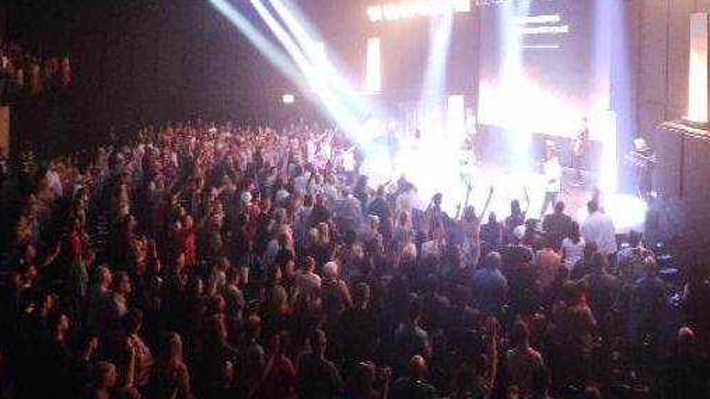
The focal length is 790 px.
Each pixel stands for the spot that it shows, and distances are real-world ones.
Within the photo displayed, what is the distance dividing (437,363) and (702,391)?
1.82m

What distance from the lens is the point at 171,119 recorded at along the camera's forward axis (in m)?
29.9

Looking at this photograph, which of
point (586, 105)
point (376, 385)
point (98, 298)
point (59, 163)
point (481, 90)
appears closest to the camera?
point (376, 385)

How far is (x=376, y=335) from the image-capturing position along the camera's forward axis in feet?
21.2

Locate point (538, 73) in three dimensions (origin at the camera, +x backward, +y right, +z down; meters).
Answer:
(-18.96, 4.27, -2.98)

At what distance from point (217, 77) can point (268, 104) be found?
2.23 meters

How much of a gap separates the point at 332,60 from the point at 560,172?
14.0 metres

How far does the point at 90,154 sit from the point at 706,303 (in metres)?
22.3

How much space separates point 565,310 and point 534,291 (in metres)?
1.32

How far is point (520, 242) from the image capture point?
9486mm

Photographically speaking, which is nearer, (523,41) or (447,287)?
(447,287)

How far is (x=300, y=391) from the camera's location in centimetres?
535

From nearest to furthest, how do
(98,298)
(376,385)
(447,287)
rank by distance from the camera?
(376,385) → (98,298) → (447,287)

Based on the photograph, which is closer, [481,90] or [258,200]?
[258,200]

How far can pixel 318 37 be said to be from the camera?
29.9 meters

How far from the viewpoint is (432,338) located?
6.46 m

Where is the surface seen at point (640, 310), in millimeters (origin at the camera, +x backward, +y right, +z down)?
(-7500, 2564, 994)

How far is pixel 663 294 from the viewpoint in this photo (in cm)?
744

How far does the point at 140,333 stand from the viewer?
7047 millimetres

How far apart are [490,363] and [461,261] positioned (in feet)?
11.2

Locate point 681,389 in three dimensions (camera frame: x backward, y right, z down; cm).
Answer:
(-566, 219, 128)

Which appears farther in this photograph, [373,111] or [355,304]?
[373,111]

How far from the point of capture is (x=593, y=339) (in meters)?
6.68
